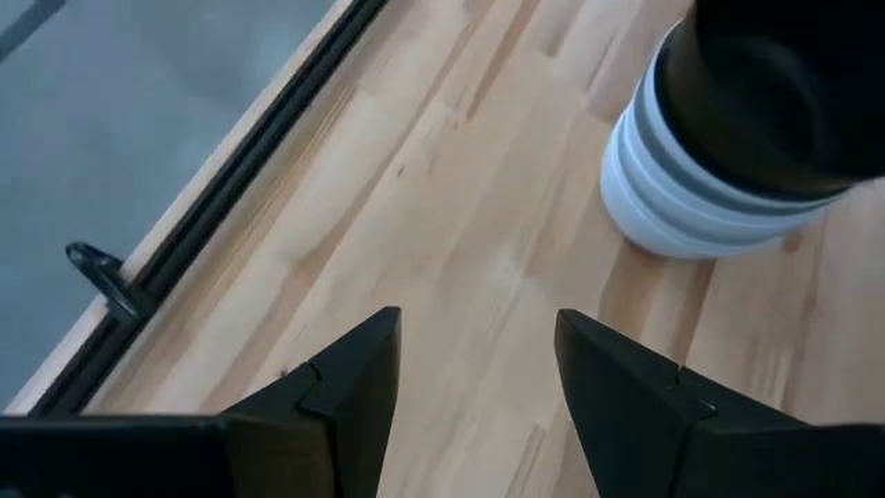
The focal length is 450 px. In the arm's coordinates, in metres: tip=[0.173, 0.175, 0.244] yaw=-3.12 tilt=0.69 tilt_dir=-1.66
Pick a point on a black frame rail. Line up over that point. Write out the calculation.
Black frame rail: pixel (80, 378)
Going straight down, the gripper lands at: (430, 386)
Gap right in the image ≈ -0.252 m
Gap up in the image ≈ 0.003 m
Image right, in the arm's axes = (cos(yaw), sin(yaw)) = (cos(-3.12), sin(-3.12)) = (-1.000, -0.022)
Image up, in the arm's axes = (-sin(yaw), cos(yaw)) = (0.022, -1.000)
Move = gap right × image right + gap up × image up = -0.252 × (-1.000, -0.022) + 0.003 × (0.022, -1.000) = (0.252, 0.003) m
New position = tip + move = (0.173, 0.175) + (0.252, 0.003) = (0.425, 0.178) m
Distance to move = √(0.252² + 0.003²) = 0.252 m
Lined up to begin with (within 0.02 m)? 0.252 ≥ 0.02, so no
